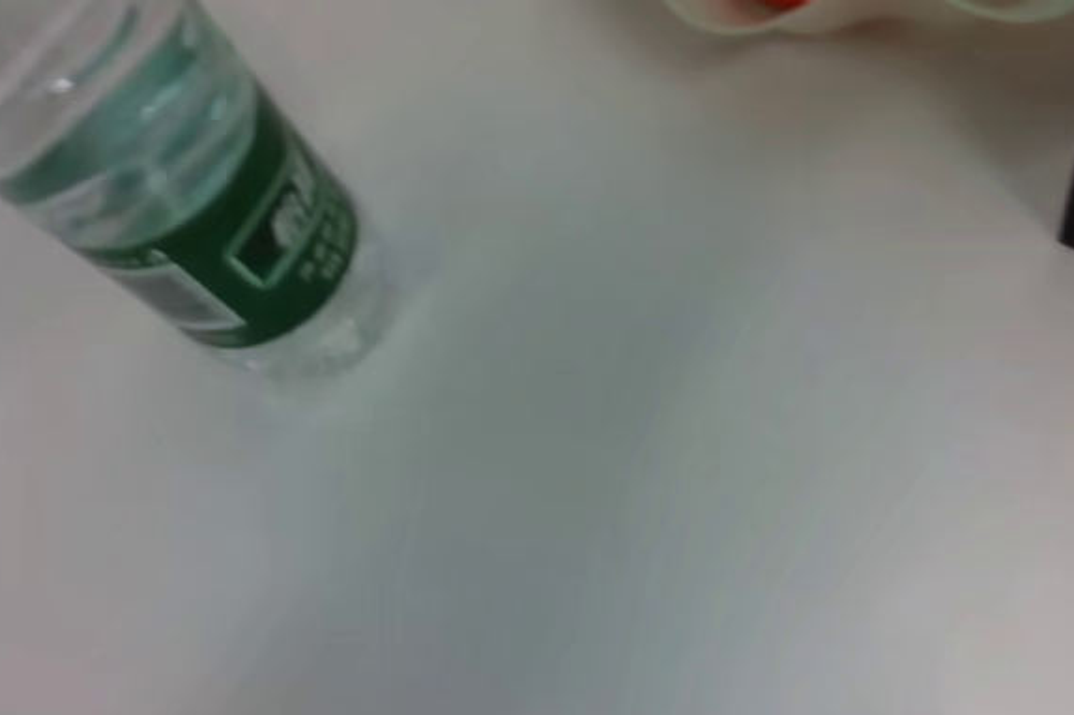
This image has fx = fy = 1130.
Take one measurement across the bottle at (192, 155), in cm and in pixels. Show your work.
Physical size ~ 5.6 cm
Opposite edges: (107, 271), (252, 76)
Size in the image = sqrt((252 - 107)**2 + (271 - 76)**2) = 243 px
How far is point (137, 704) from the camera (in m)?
0.30
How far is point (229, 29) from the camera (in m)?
0.38
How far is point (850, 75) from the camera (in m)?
0.32
